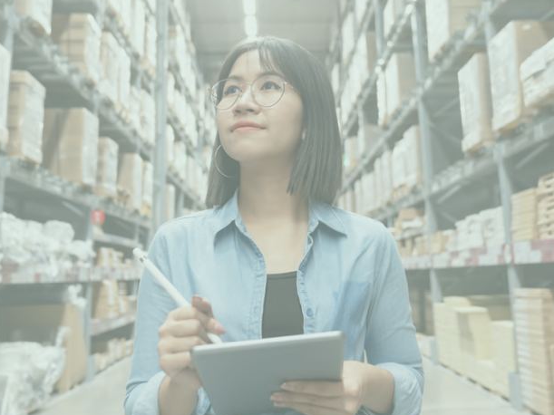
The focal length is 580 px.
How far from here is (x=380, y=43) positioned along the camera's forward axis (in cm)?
792

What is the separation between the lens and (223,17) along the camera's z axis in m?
13.0

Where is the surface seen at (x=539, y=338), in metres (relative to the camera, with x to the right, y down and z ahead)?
(1.57, 0.78, 3.38)

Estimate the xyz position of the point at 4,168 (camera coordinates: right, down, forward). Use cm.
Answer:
(-166, -23, 359)

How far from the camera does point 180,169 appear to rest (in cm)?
1018

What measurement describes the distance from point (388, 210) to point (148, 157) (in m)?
3.31

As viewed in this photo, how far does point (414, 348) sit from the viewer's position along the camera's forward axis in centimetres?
141

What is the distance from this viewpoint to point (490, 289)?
642 centimetres

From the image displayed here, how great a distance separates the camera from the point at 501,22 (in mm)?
4656

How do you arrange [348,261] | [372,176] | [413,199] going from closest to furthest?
[348,261] → [413,199] → [372,176]

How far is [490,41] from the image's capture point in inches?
159

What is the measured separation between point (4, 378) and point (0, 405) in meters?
0.18

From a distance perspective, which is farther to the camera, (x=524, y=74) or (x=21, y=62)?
(x=21, y=62)

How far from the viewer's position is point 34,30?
4119mm

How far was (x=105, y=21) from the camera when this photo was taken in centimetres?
566

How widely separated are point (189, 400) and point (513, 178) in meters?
3.41

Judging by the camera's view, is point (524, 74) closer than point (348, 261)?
No

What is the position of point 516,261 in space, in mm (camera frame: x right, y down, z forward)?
(1565, 353, 3704)

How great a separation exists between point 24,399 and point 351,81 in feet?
25.6

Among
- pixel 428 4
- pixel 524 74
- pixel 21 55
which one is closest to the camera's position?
pixel 524 74

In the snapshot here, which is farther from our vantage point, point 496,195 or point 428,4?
point 496,195

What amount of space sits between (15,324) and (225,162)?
11.8 ft

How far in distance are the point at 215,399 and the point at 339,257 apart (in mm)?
440
